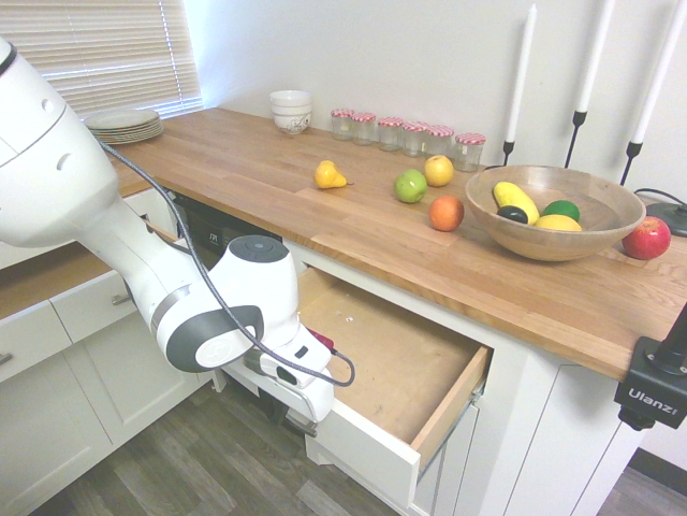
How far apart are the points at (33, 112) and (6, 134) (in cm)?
2.3
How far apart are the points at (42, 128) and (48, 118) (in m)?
0.009
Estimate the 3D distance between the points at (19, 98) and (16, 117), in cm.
1.3
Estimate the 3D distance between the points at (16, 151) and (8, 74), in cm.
4.6
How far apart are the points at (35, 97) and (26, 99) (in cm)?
0.8
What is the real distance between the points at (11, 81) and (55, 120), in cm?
3.1
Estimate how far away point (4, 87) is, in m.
0.251
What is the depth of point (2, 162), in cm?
25.7
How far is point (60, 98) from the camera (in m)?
0.295
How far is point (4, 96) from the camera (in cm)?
25.1
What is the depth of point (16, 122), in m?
0.257
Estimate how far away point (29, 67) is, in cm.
27.6
